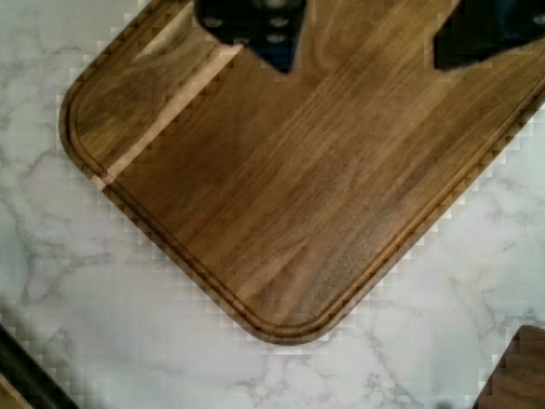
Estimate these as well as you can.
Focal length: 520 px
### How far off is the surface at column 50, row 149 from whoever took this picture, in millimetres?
About 475 millimeters from the camera.

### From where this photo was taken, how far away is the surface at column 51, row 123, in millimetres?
About 477 millimeters from the camera.

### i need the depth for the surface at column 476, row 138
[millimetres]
Around 453 millimeters.

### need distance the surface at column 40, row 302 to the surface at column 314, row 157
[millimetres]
Roughly 272 millimeters in a straight line.

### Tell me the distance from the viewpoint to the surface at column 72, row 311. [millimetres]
Maybe 459 millimeters.

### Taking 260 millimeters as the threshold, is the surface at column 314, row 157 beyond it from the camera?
yes

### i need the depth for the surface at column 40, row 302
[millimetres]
It's 461 millimeters away.

